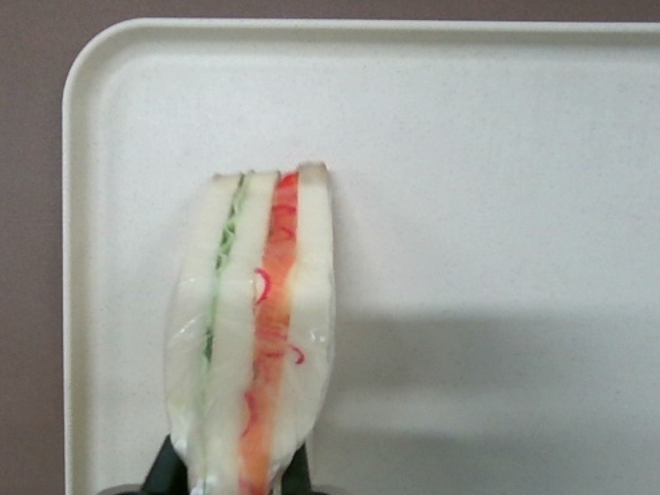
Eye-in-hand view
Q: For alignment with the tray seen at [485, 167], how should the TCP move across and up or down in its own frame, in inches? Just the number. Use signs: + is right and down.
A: [3.7, -3.7]
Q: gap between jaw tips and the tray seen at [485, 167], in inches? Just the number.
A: 5.7
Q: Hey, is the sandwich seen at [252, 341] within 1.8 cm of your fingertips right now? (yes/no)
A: No
